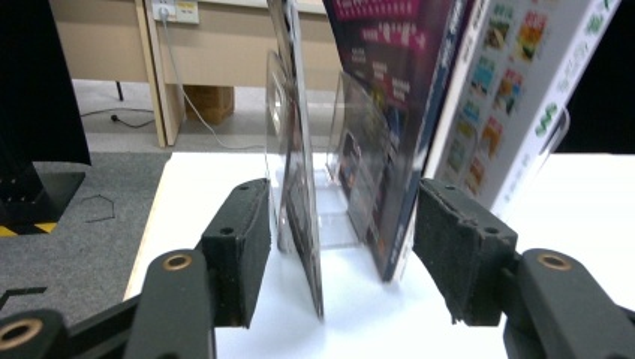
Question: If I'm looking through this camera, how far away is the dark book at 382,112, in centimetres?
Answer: Approx. 25.7 centimetres.

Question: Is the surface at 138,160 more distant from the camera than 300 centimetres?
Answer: Nope.

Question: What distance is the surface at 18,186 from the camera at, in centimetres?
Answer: Approx. 112.7 centimetres.

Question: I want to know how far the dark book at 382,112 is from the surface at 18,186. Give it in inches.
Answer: Approx. 55.1 inches.

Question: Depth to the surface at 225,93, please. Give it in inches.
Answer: Approx. 72.4 inches.

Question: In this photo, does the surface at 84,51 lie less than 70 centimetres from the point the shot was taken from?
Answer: Nope.

